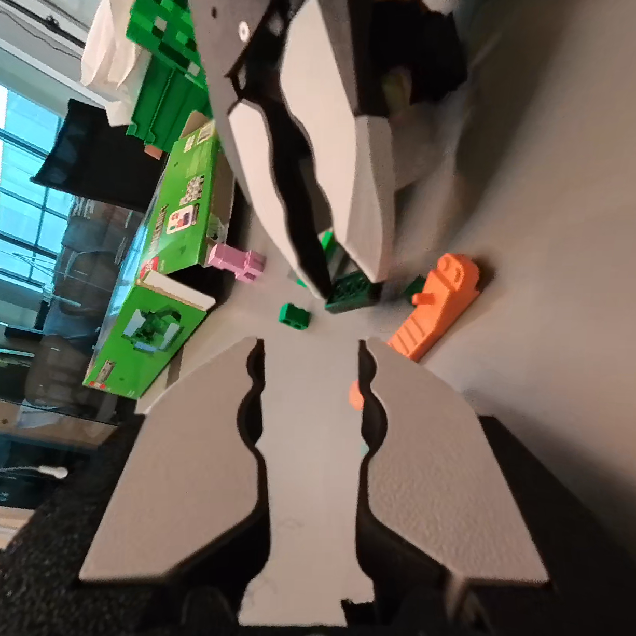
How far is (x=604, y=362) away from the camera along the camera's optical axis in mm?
108

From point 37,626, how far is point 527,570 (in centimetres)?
7.0

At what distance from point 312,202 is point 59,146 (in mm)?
1481

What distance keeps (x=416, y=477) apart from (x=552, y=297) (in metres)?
0.081

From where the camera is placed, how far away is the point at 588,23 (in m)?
0.160

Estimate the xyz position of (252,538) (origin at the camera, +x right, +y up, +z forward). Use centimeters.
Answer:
(-1.1, -3.7, 6.6)

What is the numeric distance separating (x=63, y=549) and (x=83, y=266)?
410.4 cm

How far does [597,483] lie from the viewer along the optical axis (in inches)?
3.83

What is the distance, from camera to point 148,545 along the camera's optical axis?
0.062m

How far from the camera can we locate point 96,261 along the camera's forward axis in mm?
3635

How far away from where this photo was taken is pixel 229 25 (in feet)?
0.588

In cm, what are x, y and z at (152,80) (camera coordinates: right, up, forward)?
(-21.4, 29.9, 57.8)

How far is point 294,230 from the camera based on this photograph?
7.52 inches

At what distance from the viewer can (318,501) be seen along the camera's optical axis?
7.07 inches

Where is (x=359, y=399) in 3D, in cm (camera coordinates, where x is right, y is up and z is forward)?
(1.7, -3.5, 17.4)

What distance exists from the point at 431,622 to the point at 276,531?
164 millimetres

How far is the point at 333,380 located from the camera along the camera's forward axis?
20.5 cm
